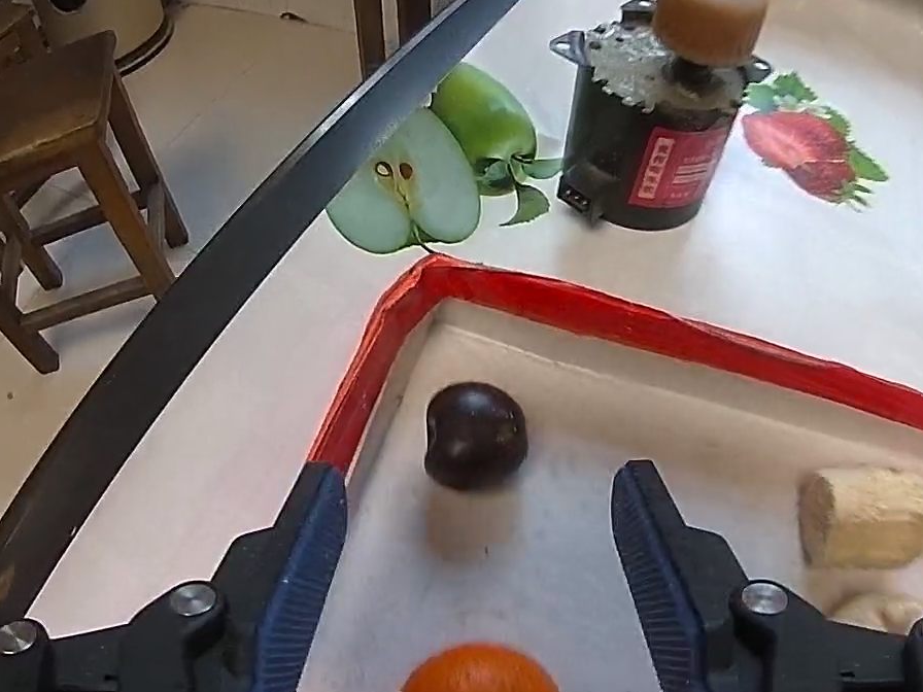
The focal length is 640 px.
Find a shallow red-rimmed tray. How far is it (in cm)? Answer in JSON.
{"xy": [614, 382], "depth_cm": 18.1}
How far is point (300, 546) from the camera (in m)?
0.092
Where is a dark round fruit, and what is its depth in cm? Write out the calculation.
Position in the image: (477, 428)
Edge pixels: (476, 382), (476, 489)
Apparent size = 489 - 382 = 107 px
Real size: about 2.7 cm
Depth = focal length * real size / apparent size = 640 * 2.7 / 107 = 16.1 cm
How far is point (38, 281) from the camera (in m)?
1.069
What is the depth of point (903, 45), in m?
0.324
